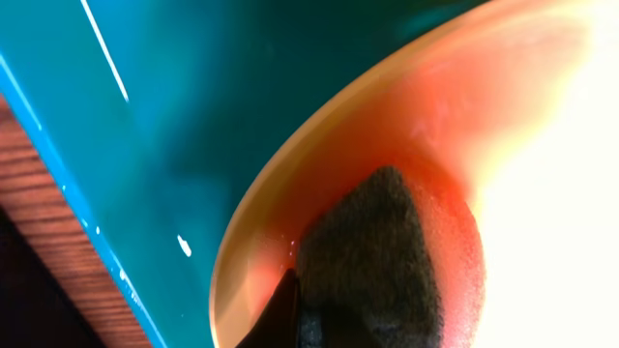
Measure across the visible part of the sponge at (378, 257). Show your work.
Actual size ≈ 3.3 cm
Edge pixels: (297, 261), (428, 256)
Size in the image = √((428 - 297)² + (261 - 256)²) = 131 px
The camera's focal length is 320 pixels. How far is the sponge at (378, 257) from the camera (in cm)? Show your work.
Distance from the camera = focal length · actual size / size in the image = 320 · 3.3 / 131 = 8.1 cm
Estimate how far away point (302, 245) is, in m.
0.087
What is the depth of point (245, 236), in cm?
9.3
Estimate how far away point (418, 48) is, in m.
0.067
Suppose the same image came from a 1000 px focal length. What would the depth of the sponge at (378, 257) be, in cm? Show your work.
Distance from the camera = focal length · actual size / size in the image = 1000 · 3.3 / 131 = 25.2 cm
